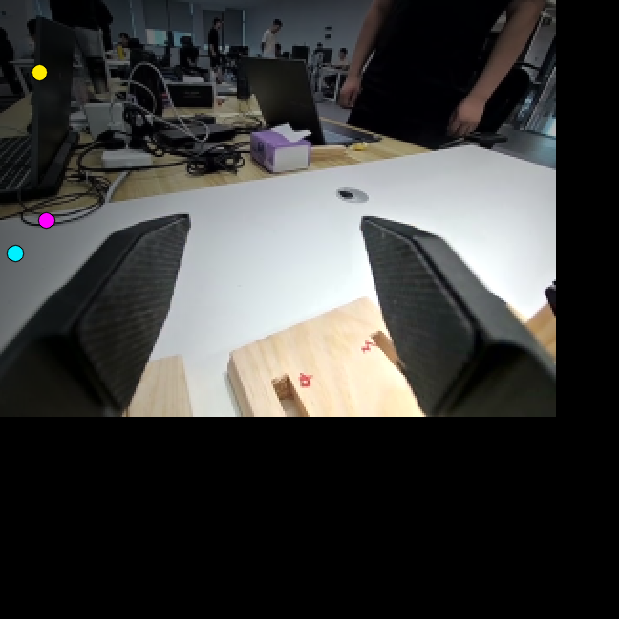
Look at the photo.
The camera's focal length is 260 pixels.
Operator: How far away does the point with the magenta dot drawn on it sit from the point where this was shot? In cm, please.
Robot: The camera is 37 cm from the point with the magenta dot drawn on it.
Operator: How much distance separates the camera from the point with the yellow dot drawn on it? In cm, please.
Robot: The point with the yellow dot drawn on it sits about 34 cm away.
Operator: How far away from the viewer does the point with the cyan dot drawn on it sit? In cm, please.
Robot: It's roughly 31 cm from the lens.
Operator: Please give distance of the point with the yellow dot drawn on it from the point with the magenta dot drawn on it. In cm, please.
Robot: Best guess: 20 cm.
